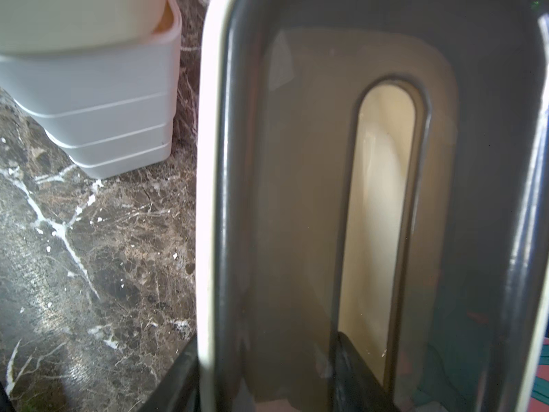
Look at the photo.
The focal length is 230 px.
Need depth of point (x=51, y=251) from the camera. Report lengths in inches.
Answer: 11.7in.
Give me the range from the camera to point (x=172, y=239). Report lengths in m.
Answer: 0.363m.
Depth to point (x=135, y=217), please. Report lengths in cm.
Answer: 34.4cm.
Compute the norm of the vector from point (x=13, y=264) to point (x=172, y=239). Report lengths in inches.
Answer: 7.4in.
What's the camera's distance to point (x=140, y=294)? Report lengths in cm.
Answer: 33.3cm.
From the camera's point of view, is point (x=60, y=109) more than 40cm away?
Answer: No.
